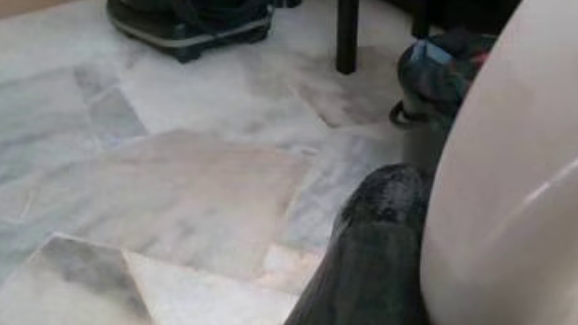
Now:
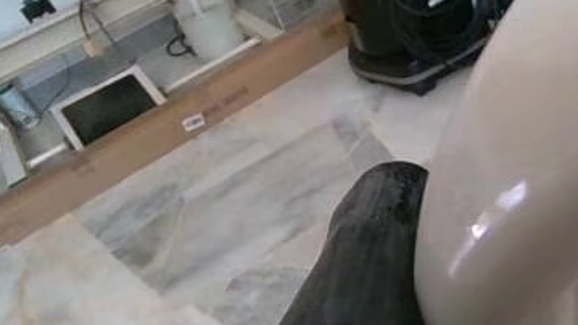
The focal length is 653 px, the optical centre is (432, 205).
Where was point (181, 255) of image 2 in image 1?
out of view
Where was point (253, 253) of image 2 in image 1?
out of view
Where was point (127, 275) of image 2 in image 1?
out of view
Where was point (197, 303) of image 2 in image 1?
out of view
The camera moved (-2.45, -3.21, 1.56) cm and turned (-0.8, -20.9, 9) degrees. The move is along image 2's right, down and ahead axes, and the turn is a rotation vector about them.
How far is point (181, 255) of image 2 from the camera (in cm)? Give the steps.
In image 1: out of view, so can't triangulate
Depth by eye: about 131.9 cm
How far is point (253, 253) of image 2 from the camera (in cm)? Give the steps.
In image 1: out of view, so can't triangulate
Depth by eye: about 126.8 cm
